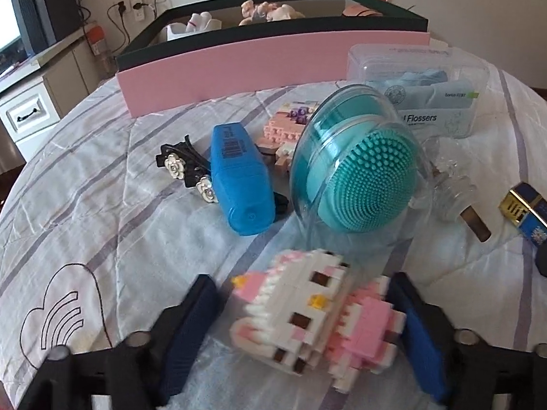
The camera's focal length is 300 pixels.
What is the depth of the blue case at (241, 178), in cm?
13.2
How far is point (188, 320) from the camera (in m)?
0.085
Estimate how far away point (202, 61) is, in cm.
21.5
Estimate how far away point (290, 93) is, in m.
0.235
